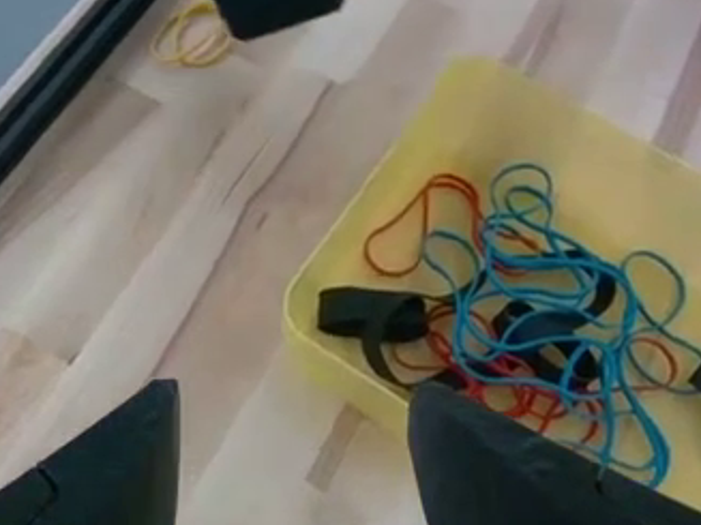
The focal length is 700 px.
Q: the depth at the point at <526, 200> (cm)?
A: 42 centimetres
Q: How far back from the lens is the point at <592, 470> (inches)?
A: 3 inches
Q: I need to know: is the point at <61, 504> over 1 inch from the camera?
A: yes
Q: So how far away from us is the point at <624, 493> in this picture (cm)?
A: 7 centimetres
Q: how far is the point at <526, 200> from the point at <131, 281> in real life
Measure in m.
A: 0.23 metres
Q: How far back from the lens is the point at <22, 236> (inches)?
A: 14 inches
